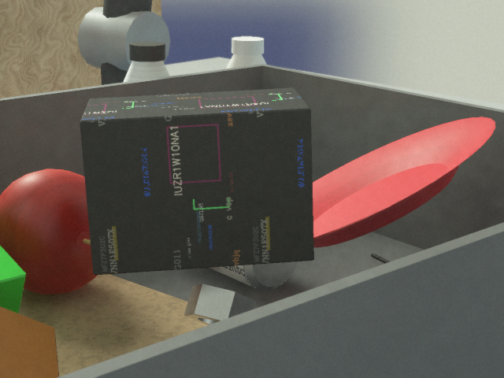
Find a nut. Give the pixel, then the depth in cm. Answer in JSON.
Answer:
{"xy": [216, 304], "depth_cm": 51.4}

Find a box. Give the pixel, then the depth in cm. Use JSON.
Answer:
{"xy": [198, 180], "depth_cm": 48.6}

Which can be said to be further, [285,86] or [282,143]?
[285,86]

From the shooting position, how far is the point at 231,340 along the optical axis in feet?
1.057

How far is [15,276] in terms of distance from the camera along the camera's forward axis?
459 millimetres

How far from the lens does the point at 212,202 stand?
1.607ft

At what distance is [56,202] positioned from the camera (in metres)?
0.552

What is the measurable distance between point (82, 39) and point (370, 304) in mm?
725

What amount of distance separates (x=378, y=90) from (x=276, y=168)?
27.7cm

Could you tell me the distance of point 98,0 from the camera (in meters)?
1.268

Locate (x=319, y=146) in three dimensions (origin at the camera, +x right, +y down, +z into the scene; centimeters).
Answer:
(5.6, -3.6, 80.3)

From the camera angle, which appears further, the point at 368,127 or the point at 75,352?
the point at 368,127

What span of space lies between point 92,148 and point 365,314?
0.582 feet

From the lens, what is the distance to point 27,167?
0.705 meters

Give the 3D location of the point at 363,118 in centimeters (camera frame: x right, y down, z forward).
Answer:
(8.8, -5.6, 76.0)

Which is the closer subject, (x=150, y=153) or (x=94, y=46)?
(x=150, y=153)

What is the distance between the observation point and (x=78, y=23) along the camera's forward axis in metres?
1.251

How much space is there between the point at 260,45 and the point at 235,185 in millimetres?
423

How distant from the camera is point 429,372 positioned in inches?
15.99
